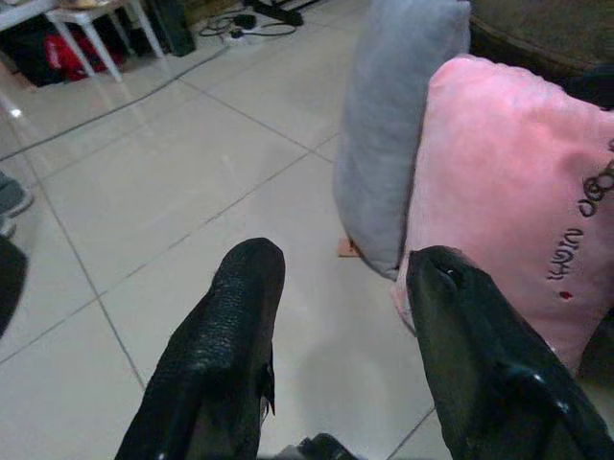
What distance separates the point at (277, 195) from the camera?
35.6 in
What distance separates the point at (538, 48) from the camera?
16.5 in
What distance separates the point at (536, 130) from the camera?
13.7 in
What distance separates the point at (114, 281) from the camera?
32.8 in
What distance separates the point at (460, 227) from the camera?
17.5 in
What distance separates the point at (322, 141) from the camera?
39.9 in
